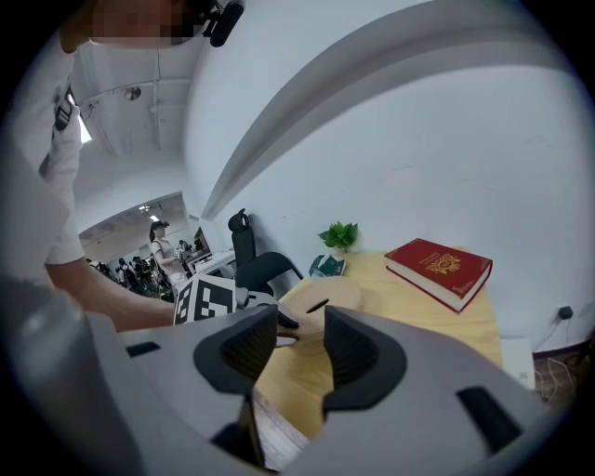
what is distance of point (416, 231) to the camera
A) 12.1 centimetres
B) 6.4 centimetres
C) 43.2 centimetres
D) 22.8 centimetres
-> C)
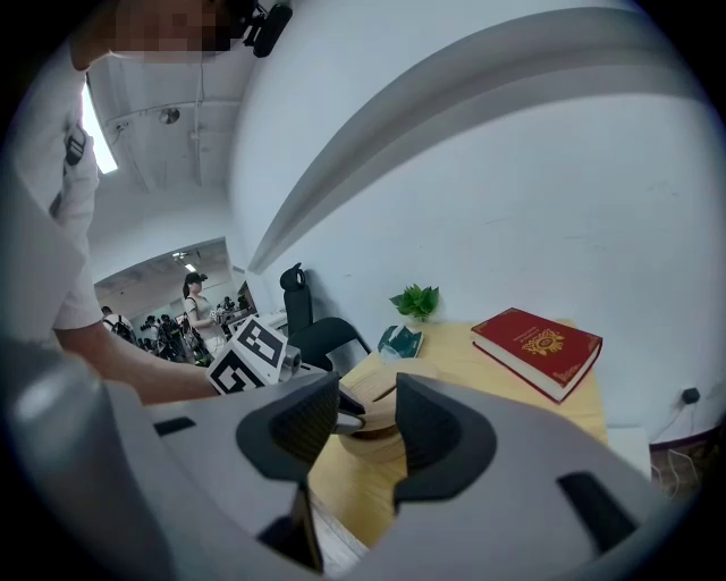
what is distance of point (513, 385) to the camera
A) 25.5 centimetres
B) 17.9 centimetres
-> A)
